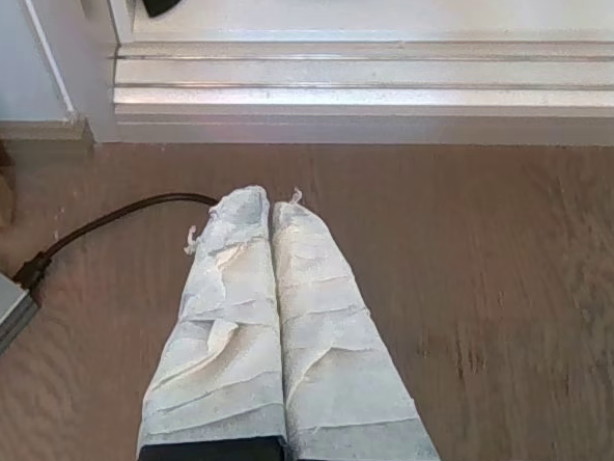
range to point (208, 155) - 84 centimetres.
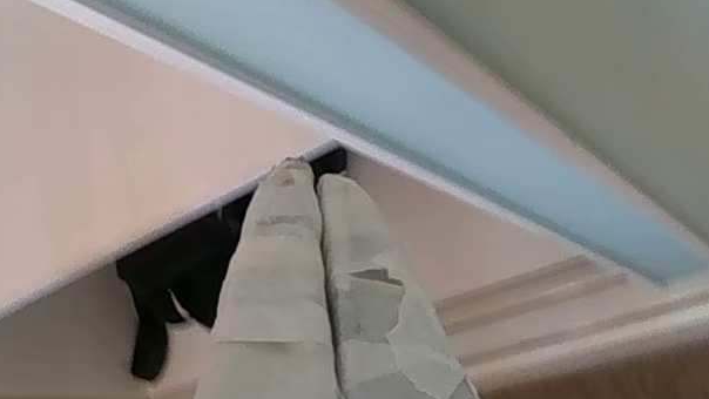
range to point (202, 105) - 55 centimetres.
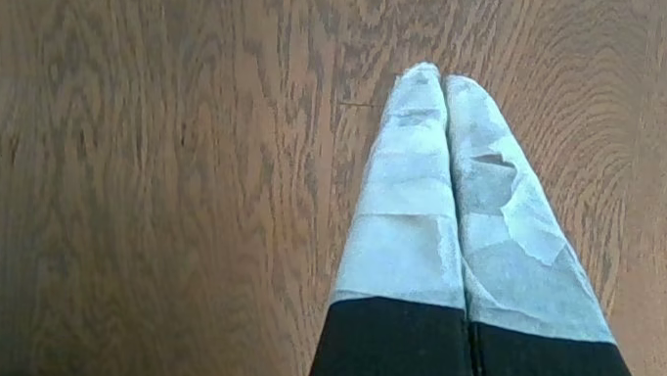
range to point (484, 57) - 54 centimetres.
